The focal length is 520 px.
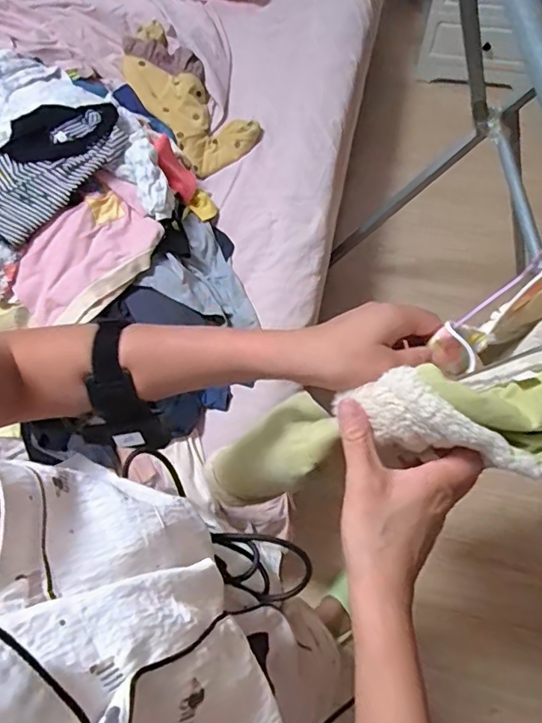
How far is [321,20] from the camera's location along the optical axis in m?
1.31

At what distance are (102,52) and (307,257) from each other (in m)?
0.71

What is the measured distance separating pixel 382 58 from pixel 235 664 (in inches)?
81.22

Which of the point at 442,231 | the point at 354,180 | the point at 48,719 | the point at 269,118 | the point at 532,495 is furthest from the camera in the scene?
the point at 354,180

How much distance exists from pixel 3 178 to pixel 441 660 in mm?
1444

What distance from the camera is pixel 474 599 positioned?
1.37 metres

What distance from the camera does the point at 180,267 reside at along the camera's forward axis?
1.01m

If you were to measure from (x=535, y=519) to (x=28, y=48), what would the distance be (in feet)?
5.24

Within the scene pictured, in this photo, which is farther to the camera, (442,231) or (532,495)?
(442,231)

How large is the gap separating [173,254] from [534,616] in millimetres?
1200

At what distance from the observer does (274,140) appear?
1.20 meters

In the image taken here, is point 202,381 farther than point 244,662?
Yes

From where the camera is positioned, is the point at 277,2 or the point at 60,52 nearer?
the point at 60,52

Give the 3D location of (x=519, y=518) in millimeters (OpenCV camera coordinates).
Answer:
(632, 391, 1362)

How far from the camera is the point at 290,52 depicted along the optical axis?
4.213 feet

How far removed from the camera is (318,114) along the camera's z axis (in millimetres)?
1216

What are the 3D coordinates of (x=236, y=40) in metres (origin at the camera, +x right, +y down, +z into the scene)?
(-0.090, -0.842, 1.293)

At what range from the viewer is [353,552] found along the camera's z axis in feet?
1.19

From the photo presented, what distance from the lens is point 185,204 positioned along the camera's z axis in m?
1.06

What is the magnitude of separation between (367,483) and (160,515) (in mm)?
142

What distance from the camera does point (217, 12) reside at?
4.291 feet

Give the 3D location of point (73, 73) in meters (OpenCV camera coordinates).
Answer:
(-0.424, -0.618, 1.069)

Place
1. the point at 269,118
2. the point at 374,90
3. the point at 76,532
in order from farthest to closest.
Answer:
the point at 374,90, the point at 269,118, the point at 76,532
